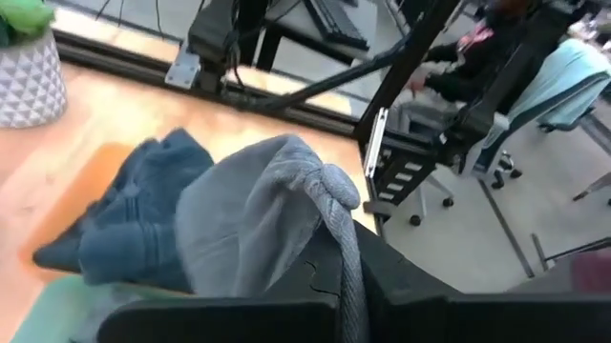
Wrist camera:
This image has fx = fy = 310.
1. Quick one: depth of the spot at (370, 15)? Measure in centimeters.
118.7 centimeters
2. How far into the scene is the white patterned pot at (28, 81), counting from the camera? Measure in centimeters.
41.8 centimeters
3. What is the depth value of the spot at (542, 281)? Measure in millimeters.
713 millimeters
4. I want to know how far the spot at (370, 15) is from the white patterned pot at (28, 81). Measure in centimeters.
110.5 centimeters
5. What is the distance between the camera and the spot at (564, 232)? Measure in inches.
99.3 inches
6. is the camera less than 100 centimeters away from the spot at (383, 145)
Yes
